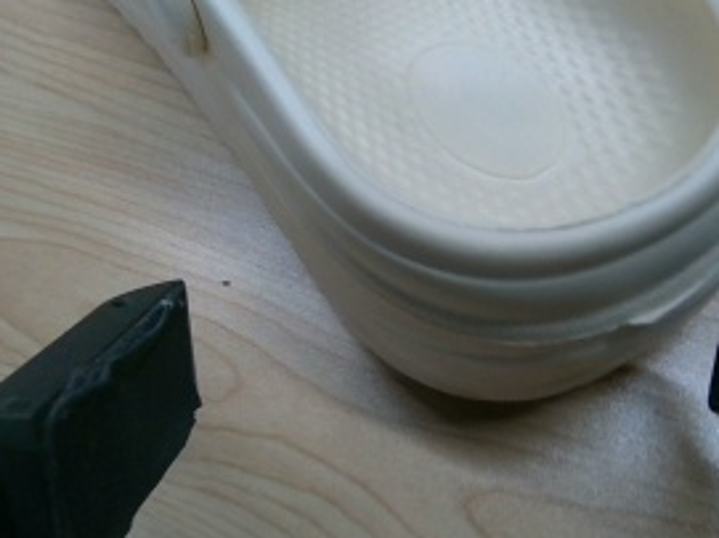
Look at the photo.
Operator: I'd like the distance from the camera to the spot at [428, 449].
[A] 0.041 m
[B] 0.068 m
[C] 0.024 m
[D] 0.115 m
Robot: [D] 0.115 m
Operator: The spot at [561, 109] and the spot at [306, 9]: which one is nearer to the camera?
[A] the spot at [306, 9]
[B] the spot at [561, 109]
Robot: [B] the spot at [561, 109]
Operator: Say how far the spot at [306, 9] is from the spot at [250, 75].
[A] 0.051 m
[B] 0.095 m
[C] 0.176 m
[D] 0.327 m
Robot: [A] 0.051 m
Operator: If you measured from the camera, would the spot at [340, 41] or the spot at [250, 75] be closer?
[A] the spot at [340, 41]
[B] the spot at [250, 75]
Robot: [B] the spot at [250, 75]
